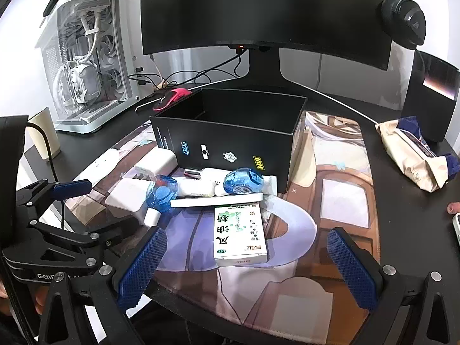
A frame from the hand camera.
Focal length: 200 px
Does the green-and-white medicine box seen at (x=239, y=234) have to move farther from or closer to the camera to get to the crumpled paper bag seen at (x=413, y=153)?
Farther.
For moving the green-and-white medicine box seen at (x=239, y=234) to the crumpled paper bag seen at (x=413, y=153), state the direction in the image: up or down.
Up.
For the crumpled paper bag seen at (x=413, y=153) to end up at the green-and-white medicine box seen at (x=239, y=234), does it shift right or left?
Left.
